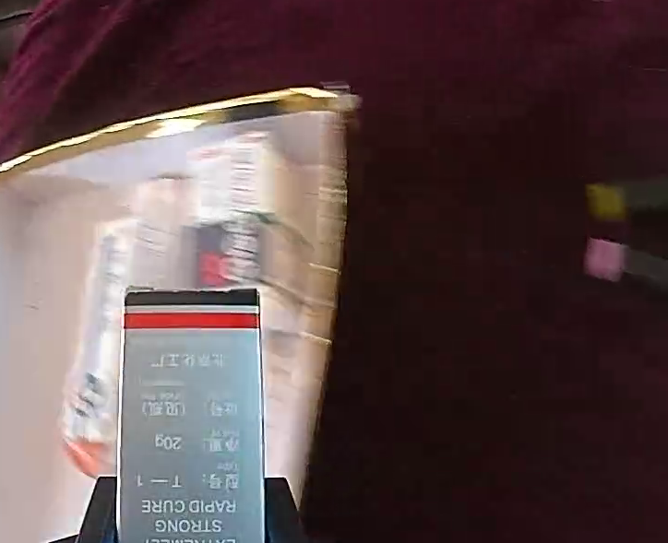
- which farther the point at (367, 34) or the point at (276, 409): point at (367, 34)
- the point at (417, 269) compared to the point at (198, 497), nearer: point at (198, 497)
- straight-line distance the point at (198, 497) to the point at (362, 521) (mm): 129
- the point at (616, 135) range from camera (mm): 227
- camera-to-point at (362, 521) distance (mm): 210
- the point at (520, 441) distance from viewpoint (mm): 201
